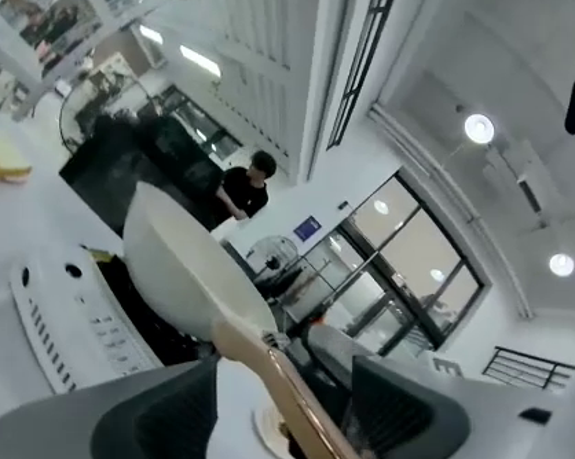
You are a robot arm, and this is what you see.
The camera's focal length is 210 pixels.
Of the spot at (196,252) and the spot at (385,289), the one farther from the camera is the spot at (385,289).
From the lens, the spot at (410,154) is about 13.1 ft away.
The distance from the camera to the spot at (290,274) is 11.1 ft.
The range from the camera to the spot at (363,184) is 13.5 ft.
